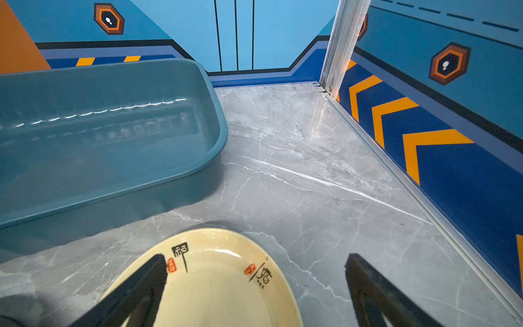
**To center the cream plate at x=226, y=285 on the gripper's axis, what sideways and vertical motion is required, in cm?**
2.3 cm left and 7.3 cm down

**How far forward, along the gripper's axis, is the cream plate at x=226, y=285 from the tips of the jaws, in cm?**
3.3 cm

